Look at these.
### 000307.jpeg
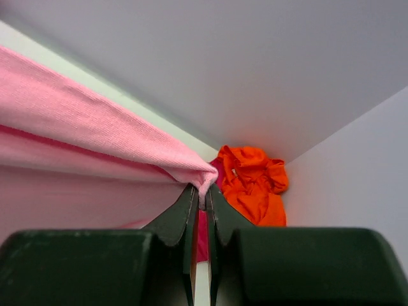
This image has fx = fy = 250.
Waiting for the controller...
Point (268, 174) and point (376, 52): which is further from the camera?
point (268, 174)
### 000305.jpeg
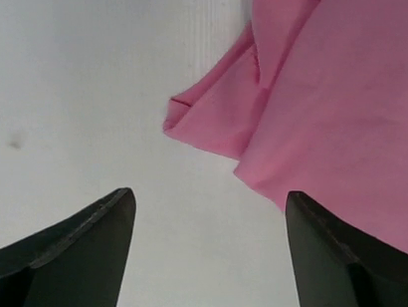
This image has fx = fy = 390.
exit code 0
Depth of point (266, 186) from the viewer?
0.293m
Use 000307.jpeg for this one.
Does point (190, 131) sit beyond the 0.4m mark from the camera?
yes
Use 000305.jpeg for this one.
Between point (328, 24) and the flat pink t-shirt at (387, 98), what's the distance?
0.063m
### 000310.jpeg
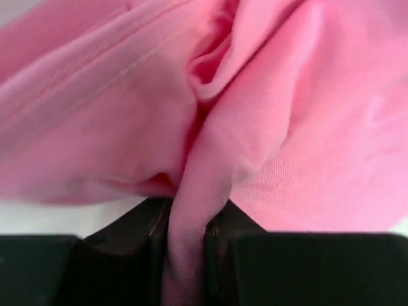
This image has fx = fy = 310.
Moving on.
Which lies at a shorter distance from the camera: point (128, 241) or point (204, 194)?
point (128, 241)
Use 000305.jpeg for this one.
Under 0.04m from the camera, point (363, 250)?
no
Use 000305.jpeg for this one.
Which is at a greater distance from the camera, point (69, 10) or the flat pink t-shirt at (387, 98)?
point (69, 10)
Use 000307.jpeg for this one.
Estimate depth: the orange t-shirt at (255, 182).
0.766m
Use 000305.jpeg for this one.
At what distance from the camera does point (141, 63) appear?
0.318m
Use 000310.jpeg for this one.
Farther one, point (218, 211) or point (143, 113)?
point (143, 113)
